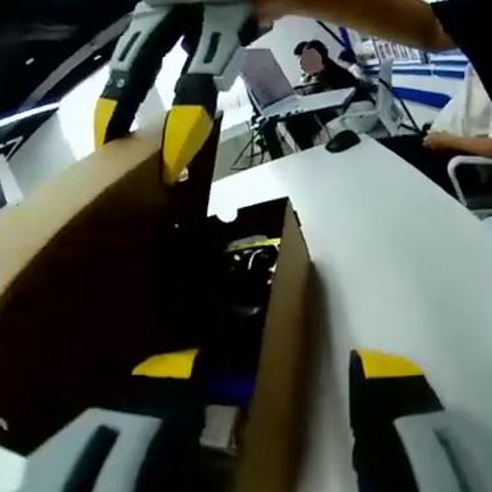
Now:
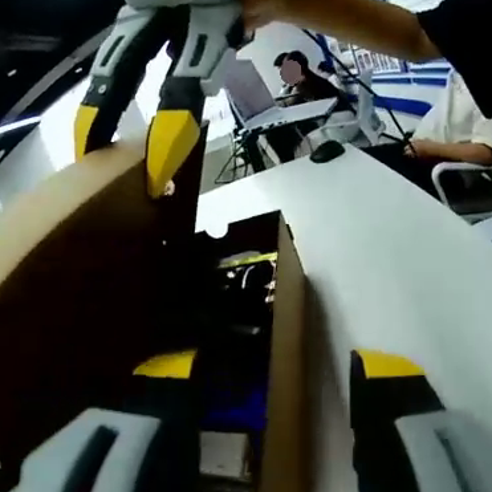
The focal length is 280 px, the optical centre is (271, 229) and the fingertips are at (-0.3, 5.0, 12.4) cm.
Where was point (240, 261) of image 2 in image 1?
[247, 245]
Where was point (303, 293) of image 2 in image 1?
[305, 278]
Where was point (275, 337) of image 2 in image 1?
[269, 321]
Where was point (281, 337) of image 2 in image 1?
[277, 316]
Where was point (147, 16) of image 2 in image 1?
[163, 13]
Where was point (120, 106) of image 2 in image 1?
[137, 98]
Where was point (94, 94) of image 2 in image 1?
[113, 88]
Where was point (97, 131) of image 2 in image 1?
[116, 123]
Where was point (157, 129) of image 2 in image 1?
[172, 122]
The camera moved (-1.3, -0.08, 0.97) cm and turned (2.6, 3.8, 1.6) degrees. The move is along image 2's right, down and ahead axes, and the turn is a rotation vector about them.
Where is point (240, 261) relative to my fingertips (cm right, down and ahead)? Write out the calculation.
Match in image 1: (247, 245)
Lens distortion: small
Without the rotation = (247, 245) rotated by (-2.6, -3.8, -1.6) degrees = (229, 259)
Shift in x = 229 - 240 = -11 px
Pixels from centre = 229 - 271 = -42 px
Depth = (focal length * move right - pixels from centre * move ahead) / shift = (280 * (-1.3) - (-42) * 0.97) / (-11) = (-364 - (-40.74)) / (-11) = -323.26 / (-11) = 29.4 cm
Right of the camera = (x - centre x) * depth / focal length = (240 - 271) * 29.4 / 280 = -3.3 cm
Down from the camera = (y - centre y) * depth / focal length = (261 - 229) * 29.4 / 280 = 3.4 cm
Offset = (right, down, depth) - fingertips = (-3.3, 3.4, 29.4) - (-0.3, 5.0, 12.4) = (-3.0, -1.6, 17.0) cm
Between the fingers? no
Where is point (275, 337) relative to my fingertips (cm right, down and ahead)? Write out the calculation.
Match in image 1: (269, 321)
Lens distortion: small
Without the rotation = (269, 321) rotated by (-2.6, -3.8, -1.6) degrees = (253, 336)
Shift in x = 253 - 275 = -22 px
Pixels from centre = 253 - 271 = -18 px
Depth = (focal length * move right - pixels from centre * move ahead) / shift = (280 * (-1.3) - (-18) * 0.97) / (-22) = (-364 - (-17.46)) / (-22) = -346.54 / (-22) = 15.8 cm
Right of the camera ~ 0.2 cm
Down from the camera ~ 6.4 cm
Offset = (right, down, depth) - fingertips = (0.2, 6.4, 15.8) - (-0.3, 5.0, 12.4) = (0.5, 1.4, 3.4) cm
Between the fingers? no
